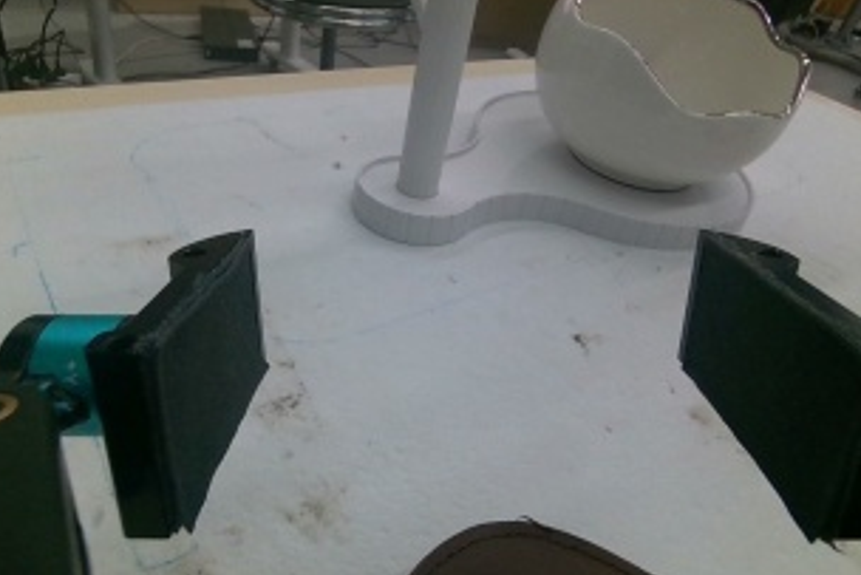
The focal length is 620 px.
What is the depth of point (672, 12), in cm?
35.4
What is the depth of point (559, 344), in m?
0.243
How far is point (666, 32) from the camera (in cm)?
36.3
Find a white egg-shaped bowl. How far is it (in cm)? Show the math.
Pixel: (624, 75)
Edge pixels: (555, 4), (765, 148)
Apparent size = sqrt((765 - 555)^2 + (148 - 4)^2) = 255 px
Physical size: about 12.7 cm
Depth = focal length * physical size / apparent size = 620 * 12.7 / 255 = 30.9 cm
